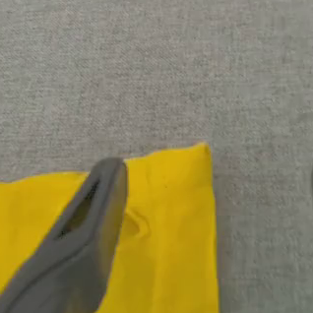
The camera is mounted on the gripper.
Find the depth of point <31, 40>. A rough figure will do. 20 cm.
Tell me the distance from the viewpoint to point <20, 311>. A rough figure will do. 8 cm.
Distance of point <109, 44> from the lens? A rough figure will do. 19 cm.
Of the two, point <144, 29> and point <257, 144>, which is closest to the camera? Point <257, 144>.
Is point <184, 97> located more distant from the camera compared to point <62, 293>? (yes/no) Yes.
